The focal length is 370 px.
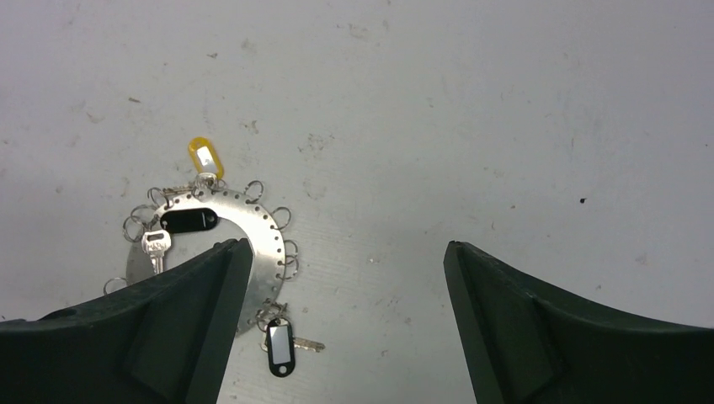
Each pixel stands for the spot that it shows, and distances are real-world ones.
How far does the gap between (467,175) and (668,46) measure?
30.0 centimetres

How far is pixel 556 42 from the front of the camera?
41.4 cm

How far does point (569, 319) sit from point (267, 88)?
1.204ft

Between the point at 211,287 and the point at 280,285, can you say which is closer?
the point at 211,287

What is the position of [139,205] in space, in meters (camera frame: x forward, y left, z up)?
(0.339, 0.201, -0.004)

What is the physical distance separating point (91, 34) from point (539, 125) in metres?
0.489

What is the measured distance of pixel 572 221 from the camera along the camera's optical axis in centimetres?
35.5

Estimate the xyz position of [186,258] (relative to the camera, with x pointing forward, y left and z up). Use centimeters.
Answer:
(33.0, 15.2, -5.2)

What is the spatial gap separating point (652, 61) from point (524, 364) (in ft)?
1.605

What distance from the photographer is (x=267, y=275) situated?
0.326 metres

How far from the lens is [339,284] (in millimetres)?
328

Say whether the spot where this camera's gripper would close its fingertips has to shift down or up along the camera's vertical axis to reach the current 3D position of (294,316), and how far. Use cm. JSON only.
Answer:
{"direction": "down", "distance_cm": 8.2}

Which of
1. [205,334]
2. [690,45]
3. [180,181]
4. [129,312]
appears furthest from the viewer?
[690,45]

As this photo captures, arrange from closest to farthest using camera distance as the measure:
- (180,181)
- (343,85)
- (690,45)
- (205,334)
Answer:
(205,334)
(180,181)
(343,85)
(690,45)

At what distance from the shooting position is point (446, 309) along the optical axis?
0.326 m

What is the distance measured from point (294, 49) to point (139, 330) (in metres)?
0.375

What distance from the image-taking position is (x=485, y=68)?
1.310ft

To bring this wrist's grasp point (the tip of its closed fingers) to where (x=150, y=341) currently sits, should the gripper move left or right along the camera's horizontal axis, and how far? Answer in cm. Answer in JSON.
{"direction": "left", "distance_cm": 4.1}

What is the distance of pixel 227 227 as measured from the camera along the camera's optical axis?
33.9 centimetres

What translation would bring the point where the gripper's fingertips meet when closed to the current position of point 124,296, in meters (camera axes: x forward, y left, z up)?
(-0.064, 0.052, -0.004)

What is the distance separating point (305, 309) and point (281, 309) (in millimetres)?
21

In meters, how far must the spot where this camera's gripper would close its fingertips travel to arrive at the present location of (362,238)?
0.193

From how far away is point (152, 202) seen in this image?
0.342 metres

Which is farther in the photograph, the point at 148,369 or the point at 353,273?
the point at 353,273

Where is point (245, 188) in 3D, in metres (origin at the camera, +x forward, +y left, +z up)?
(0.348, 0.104, 0.012)

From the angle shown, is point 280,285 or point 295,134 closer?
point 280,285

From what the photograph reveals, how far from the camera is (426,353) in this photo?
31.5cm
